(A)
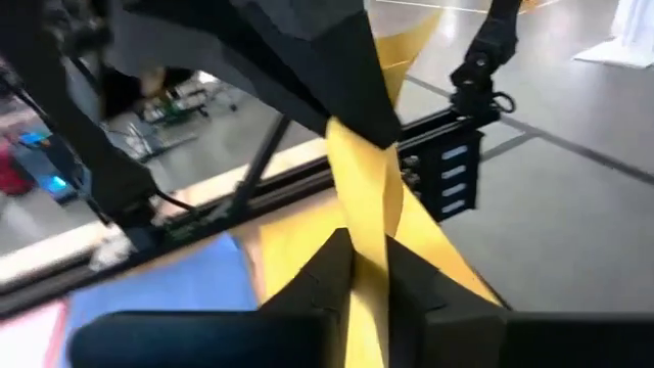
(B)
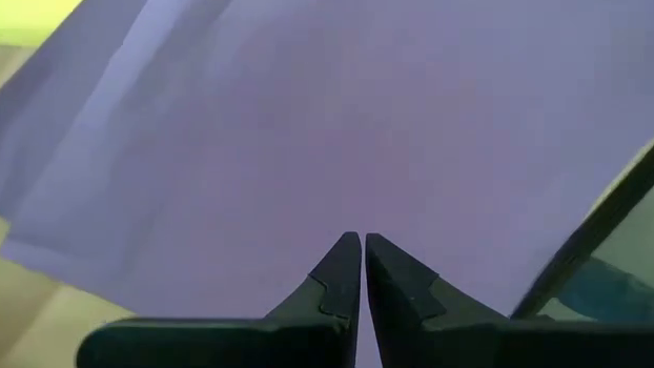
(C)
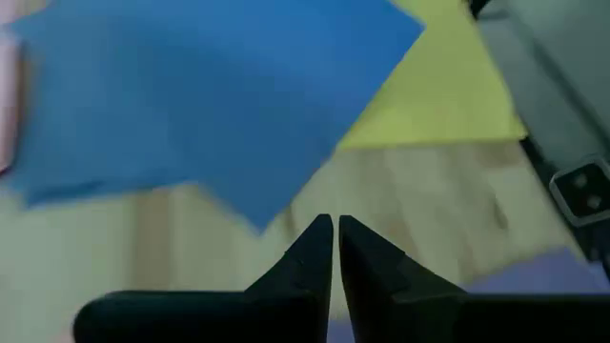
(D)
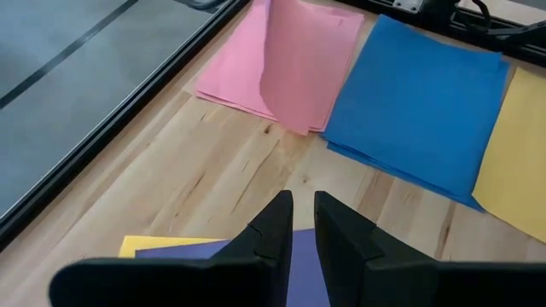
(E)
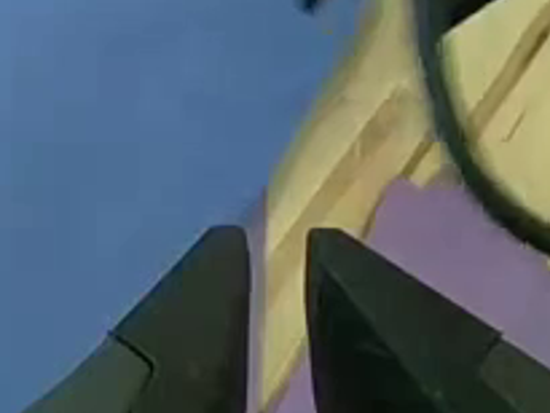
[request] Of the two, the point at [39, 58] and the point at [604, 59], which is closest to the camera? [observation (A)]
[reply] point at [39, 58]
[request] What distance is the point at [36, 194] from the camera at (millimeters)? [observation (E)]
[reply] 304
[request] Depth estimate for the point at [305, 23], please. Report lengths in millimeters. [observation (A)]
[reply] 78
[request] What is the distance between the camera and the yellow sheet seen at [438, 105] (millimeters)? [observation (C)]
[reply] 305
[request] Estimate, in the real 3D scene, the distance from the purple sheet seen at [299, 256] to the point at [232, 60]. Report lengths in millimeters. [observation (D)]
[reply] 364
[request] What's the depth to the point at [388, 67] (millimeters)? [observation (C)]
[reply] 315
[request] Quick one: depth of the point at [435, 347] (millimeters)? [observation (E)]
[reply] 76
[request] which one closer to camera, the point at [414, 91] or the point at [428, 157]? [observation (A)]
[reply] point at [428, 157]
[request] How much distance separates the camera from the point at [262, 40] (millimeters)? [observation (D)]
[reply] 540
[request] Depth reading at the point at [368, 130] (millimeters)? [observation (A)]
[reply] 90
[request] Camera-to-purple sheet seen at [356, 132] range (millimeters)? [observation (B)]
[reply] 161
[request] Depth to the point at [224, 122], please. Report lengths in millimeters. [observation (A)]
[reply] 3208
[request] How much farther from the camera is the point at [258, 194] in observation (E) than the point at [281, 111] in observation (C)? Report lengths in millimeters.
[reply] 58
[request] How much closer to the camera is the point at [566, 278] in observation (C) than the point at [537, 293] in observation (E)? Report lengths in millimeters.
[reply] 136
